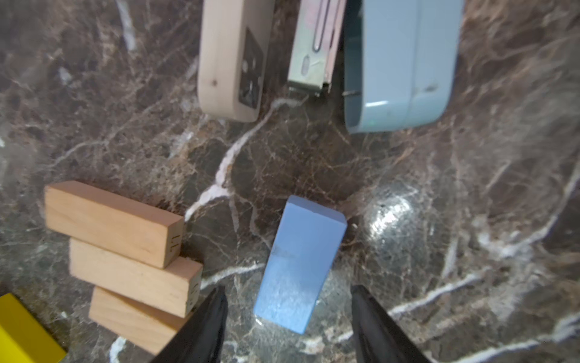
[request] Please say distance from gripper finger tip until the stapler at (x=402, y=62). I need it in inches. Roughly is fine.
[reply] 4 in
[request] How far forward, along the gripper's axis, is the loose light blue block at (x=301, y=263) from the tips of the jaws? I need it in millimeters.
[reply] 8 mm
